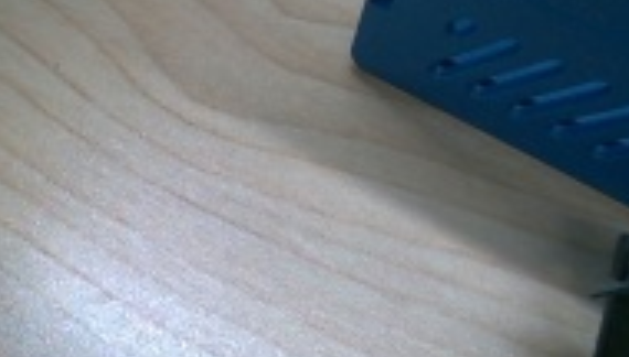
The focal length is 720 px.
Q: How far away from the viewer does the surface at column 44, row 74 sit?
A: 4.6 in
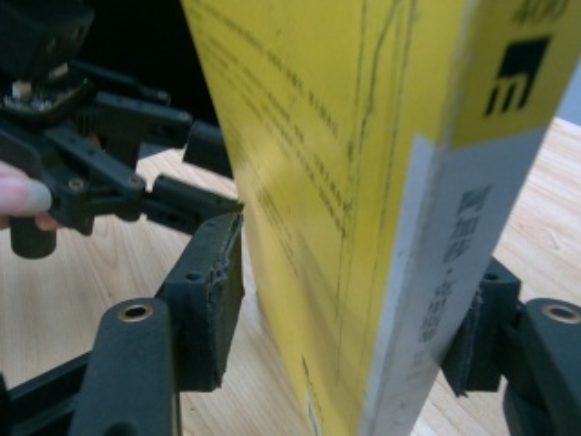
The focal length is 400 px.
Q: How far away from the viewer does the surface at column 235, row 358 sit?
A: 9.6 in
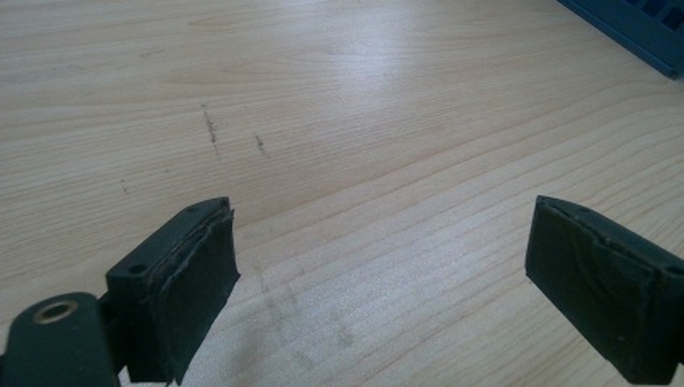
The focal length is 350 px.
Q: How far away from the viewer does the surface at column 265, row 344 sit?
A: 4.9 in
